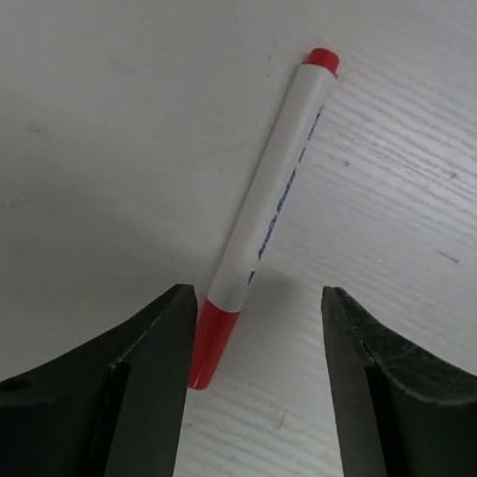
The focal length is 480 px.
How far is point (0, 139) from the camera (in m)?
0.153
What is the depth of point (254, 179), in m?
0.160
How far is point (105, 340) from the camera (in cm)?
9.8
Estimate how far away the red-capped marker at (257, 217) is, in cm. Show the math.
Real size ≈ 1.2 cm
Opposite edges: (241, 211), (273, 224)
Apparent size = √((273 − 241)² + (224 − 211)²) = 35 px
Depth = focal length × real size / apparent size = 480 × 1.2 / 35 = 16.5 cm
